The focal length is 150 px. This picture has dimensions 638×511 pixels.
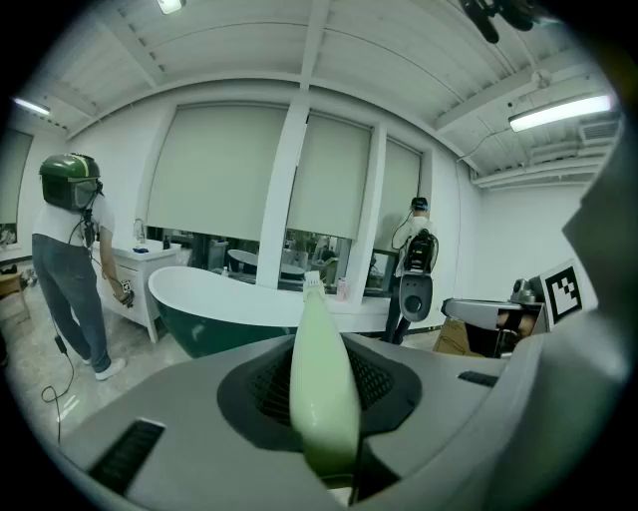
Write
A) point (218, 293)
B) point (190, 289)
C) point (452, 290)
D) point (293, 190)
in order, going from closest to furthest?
point (190, 289), point (218, 293), point (293, 190), point (452, 290)

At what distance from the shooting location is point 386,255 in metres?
1.950

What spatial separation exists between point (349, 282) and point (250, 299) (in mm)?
1076

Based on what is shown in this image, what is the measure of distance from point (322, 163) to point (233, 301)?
1.632m

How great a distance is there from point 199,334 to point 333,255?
1544 mm

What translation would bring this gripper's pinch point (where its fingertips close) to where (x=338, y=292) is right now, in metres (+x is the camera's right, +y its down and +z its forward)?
(0.197, 0.343, 1.491)

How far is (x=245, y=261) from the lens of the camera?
1.853 metres

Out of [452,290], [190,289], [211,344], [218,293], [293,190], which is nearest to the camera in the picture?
[211,344]

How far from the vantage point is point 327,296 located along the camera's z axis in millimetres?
1701

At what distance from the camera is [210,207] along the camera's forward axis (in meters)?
1.306

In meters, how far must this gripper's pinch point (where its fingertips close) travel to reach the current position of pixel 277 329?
0.848

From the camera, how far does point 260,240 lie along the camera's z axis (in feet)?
4.302

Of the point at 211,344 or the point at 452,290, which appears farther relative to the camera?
the point at 452,290

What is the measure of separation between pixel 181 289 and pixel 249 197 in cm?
103.6

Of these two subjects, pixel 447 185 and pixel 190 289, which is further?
pixel 447 185

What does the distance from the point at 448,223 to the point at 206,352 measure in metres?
2.920

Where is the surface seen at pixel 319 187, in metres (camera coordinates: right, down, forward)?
(0.000, -0.725, 1.491)

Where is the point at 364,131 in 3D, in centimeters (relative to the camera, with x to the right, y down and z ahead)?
(54.5, -152.5, 148.5)

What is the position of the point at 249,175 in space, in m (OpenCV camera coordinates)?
(-0.703, -0.820, 1.334)

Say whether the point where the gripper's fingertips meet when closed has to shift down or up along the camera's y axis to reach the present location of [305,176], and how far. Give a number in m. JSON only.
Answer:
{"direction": "up", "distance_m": 0.886}

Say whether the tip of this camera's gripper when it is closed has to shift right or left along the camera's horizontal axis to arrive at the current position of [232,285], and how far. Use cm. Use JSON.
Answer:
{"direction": "left", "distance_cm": 79.0}

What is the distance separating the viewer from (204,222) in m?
1.316

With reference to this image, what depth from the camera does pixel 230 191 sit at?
1.322m

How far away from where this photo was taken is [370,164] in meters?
1.509

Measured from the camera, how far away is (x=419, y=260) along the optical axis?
128.4cm

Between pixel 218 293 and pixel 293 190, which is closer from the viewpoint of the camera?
pixel 218 293

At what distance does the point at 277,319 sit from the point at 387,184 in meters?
1.937
